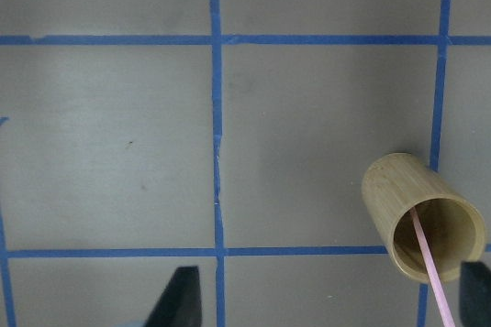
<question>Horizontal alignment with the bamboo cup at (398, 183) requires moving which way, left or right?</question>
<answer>right</answer>
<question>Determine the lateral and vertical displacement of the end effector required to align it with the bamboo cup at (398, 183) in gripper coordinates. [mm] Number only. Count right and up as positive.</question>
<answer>(+81, -26)</answer>
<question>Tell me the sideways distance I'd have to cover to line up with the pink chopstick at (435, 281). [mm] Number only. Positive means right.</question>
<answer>+103</answer>
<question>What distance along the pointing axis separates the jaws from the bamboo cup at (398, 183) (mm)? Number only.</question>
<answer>227</answer>
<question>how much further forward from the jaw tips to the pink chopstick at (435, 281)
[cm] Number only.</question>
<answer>18.4</answer>
